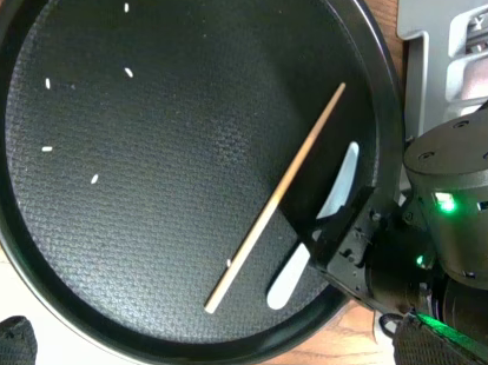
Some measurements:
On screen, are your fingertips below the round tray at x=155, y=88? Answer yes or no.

Yes.

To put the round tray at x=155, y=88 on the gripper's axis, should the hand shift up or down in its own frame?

In the gripper frame, pointing straight at the round tray at x=155, y=88 requires the gripper to move up.

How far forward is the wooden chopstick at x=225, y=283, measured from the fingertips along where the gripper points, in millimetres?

Roughly 184 mm.

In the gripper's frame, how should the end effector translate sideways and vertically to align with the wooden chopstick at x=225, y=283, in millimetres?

It's 8 mm right and 130 mm down in the gripper's frame.

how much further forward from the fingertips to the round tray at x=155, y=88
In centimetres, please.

Estimated 22.4 cm.

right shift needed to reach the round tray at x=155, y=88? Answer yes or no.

No

